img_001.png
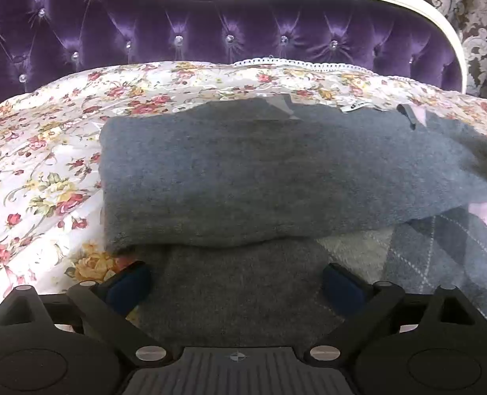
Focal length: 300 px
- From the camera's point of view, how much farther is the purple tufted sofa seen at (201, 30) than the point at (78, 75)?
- 92 mm
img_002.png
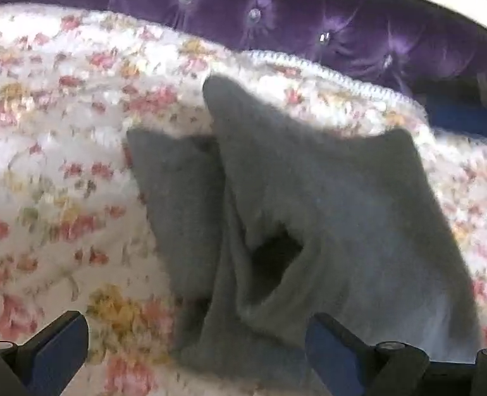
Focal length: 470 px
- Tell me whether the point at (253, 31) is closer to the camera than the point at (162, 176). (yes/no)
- no
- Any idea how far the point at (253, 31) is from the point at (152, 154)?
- 333 mm
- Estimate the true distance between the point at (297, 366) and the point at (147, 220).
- 121 mm
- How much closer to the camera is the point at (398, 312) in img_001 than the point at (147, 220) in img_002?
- 194 mm
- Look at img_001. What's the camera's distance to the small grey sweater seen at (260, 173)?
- 184 mm
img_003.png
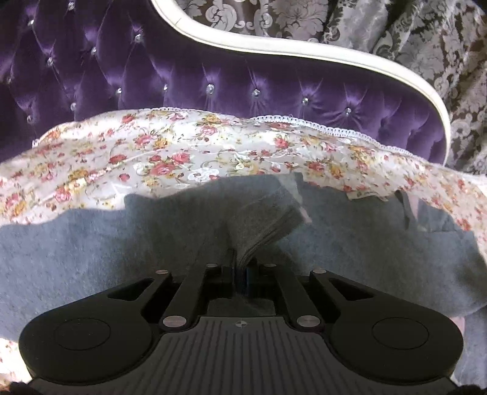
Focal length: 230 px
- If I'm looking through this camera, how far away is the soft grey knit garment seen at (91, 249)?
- 143 mm
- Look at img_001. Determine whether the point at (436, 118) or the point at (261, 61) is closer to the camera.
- the point at (436, 118)
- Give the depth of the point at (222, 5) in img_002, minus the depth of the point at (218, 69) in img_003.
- 176 mm
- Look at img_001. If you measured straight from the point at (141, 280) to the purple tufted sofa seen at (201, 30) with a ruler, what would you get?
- 459 mm
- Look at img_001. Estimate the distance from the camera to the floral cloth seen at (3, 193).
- 175 mm
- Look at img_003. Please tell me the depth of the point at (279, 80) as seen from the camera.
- 377 mm
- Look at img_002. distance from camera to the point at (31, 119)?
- 306 mm
